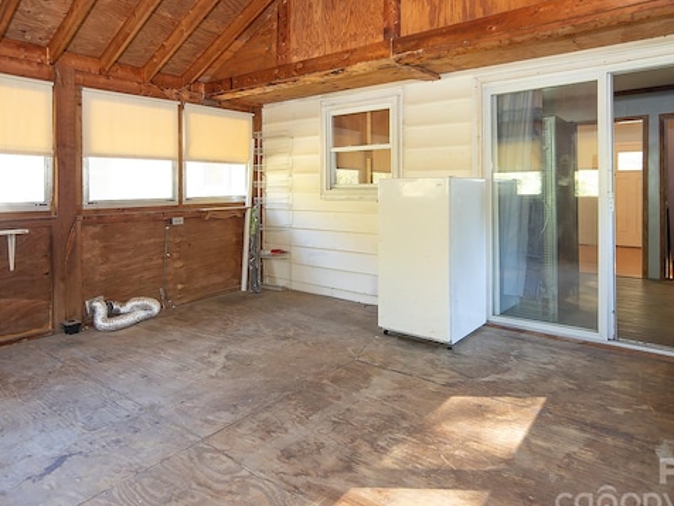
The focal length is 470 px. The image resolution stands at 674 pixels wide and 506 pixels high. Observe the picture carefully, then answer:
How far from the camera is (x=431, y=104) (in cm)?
466

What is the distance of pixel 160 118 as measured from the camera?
5.21m

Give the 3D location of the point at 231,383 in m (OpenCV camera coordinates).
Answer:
(-0.73, 0.90, 3.30)

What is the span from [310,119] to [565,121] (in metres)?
2.91

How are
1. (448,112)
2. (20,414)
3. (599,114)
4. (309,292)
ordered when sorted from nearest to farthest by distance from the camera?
(20,414)
(599,114)
(448,112)
(309,292)

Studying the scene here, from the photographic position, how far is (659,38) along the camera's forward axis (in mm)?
3362

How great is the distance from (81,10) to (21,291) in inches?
97.1

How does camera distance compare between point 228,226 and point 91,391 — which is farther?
point 228,226

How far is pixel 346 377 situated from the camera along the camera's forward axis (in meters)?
3.34

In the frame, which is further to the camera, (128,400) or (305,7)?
(305,7)

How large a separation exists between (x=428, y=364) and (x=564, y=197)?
6.68 ft

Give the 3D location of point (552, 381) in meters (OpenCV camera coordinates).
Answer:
(1.47, 0.87, 3.17)

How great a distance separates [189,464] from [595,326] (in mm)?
3339

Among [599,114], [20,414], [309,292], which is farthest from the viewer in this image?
[309,292]

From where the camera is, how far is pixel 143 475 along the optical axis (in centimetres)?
226

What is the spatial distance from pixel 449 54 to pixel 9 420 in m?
3.91

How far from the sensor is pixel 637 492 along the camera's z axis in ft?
6.63

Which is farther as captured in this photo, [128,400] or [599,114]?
[599,114]

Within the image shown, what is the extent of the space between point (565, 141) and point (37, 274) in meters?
4.94

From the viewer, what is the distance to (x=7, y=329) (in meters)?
4.22

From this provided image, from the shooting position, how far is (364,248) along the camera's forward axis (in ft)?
17.7

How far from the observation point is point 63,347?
4.14 meters

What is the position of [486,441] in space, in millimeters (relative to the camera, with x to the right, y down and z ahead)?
(784, 984, 2463)
